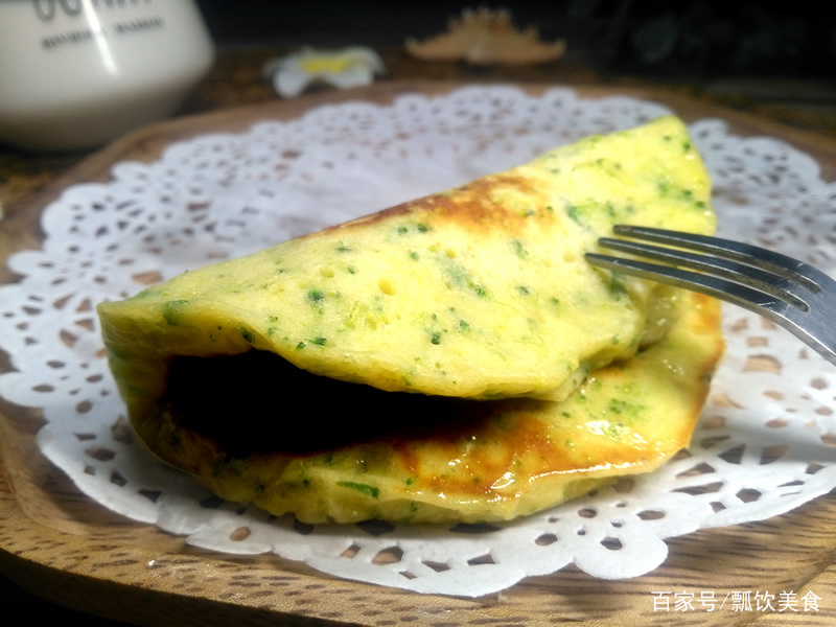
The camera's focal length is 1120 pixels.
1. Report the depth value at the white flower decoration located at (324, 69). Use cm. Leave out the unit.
47.9
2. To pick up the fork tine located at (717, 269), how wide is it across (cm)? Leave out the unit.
0.3
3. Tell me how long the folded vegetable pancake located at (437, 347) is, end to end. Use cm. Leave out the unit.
11.7
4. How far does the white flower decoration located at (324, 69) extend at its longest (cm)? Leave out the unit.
5.0
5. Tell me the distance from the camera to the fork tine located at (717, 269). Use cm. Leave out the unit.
23.7
